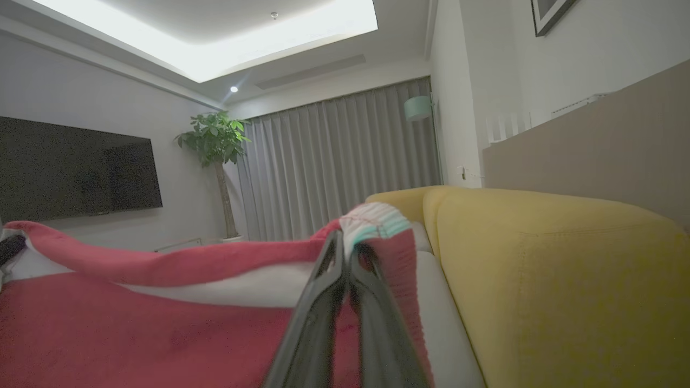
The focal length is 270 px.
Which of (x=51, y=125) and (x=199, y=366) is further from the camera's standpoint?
(x=51, y=125)

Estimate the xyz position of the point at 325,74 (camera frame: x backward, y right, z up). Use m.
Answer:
(-3.858, -0.269, 1.667)

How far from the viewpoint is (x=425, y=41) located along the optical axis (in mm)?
3204

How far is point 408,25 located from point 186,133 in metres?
2.83

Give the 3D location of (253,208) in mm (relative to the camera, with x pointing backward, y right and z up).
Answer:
(-4289, -1480, -229)

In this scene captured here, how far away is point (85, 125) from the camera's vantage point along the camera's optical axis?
7.554 feet

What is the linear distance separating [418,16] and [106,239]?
369.3 centimetres

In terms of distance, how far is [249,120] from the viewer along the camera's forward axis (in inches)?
166.56

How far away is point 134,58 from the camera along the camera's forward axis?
276.2cm

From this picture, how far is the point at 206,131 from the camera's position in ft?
11.00

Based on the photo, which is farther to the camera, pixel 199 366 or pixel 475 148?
pixel 475 148

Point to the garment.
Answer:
(134, 324)

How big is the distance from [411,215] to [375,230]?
271.8cm

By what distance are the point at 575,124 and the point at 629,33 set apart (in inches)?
16.79

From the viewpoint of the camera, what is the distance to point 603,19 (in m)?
0.90

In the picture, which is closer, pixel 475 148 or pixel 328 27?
pixel 475 148

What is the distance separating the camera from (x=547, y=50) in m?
1.28

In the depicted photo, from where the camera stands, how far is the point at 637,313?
353 millimetres
